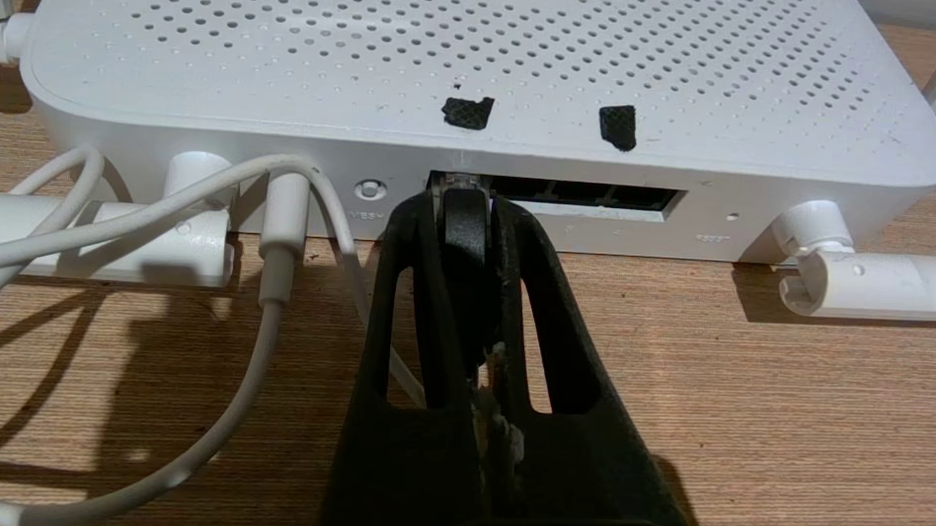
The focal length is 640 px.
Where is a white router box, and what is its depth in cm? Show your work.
Pixel: (275, 15)
Edges: (29, 31), (914, 84)
Size in pixels = √((914 - 29)² + (84 - 31)²) = 887 px
Real size ≈ 20.2 cm
Distance = focal length × real size / size in pixels = 640 × 20.2 / 887 = 14.6 cm
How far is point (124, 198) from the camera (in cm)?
13.3
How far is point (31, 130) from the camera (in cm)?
15.3
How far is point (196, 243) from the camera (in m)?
0.114
